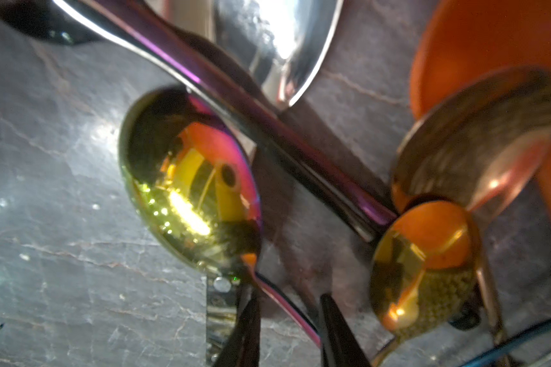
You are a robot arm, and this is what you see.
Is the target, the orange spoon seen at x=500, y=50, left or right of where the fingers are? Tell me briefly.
Relative to the end effector, the orange spoon seen at x=500, y=50 falls on the right.
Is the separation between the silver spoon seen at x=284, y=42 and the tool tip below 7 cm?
no
